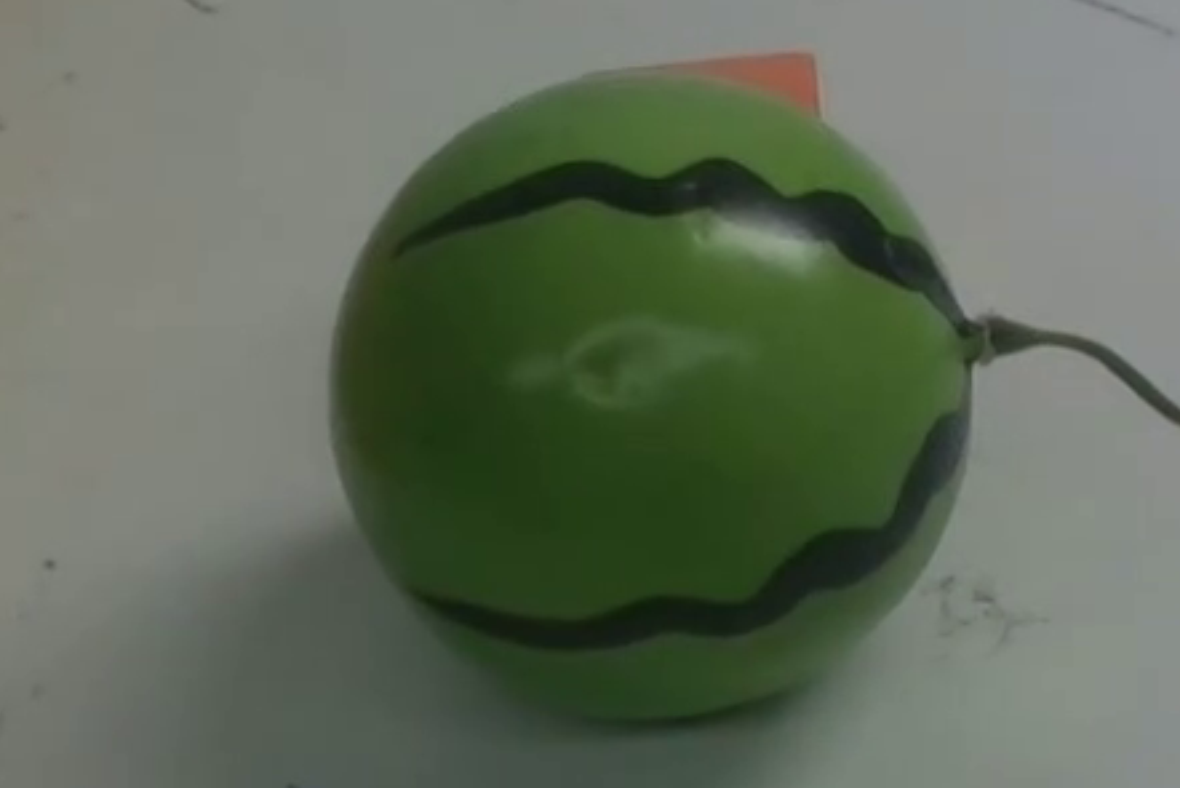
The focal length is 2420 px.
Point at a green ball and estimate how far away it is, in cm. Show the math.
Pixel: (652, 369)
Edges: (423, 166), (876, 619)
Span in the image = sqrt((876 - 423)^2 + (619 - 166)^2) = 641 px
Physical span: about 7.2 cm
Distance from the camera = focal length * physical span / span in the image = 2420 * 7.2 / 641 = 27.2 cm
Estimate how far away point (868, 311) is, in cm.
26.0
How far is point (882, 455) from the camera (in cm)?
26.2
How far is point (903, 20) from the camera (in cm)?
41.9
